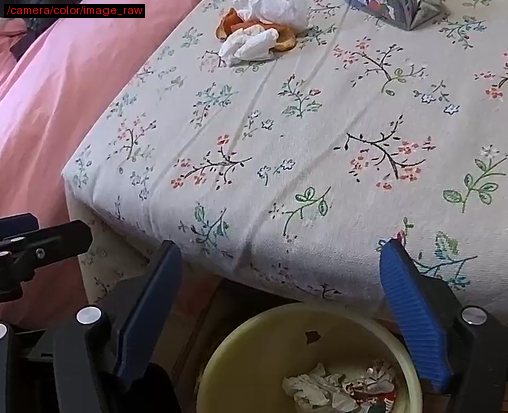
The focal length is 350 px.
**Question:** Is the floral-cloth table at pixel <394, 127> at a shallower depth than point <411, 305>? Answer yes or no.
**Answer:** no

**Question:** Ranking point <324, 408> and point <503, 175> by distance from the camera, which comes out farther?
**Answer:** point <324, 408>

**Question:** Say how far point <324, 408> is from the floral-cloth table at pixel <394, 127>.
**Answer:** 39.5 cm

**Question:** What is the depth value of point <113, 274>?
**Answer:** 37.5 cm

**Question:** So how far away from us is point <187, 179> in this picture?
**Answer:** 23.7 cm

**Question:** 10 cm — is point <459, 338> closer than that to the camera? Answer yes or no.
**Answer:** yes

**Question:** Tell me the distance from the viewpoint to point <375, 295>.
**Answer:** 16.9 cm

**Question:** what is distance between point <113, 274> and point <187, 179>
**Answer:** 20.6 cm

